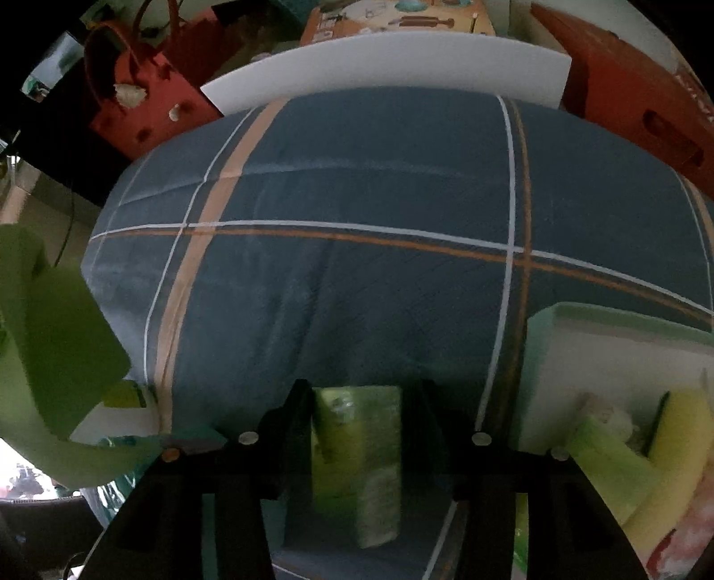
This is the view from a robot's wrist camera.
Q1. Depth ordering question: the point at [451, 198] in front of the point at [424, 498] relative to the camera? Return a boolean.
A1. false

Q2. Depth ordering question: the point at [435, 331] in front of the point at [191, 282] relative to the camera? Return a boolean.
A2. true

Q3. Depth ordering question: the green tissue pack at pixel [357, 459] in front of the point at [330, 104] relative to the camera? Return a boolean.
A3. true

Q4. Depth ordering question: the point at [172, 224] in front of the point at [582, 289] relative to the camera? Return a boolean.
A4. false

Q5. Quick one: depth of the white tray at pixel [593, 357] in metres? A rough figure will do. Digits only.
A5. 0.10

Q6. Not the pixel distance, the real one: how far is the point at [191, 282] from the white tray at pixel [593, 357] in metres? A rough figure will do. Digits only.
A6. 0.25

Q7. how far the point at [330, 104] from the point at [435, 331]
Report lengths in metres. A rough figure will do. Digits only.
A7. 0.20

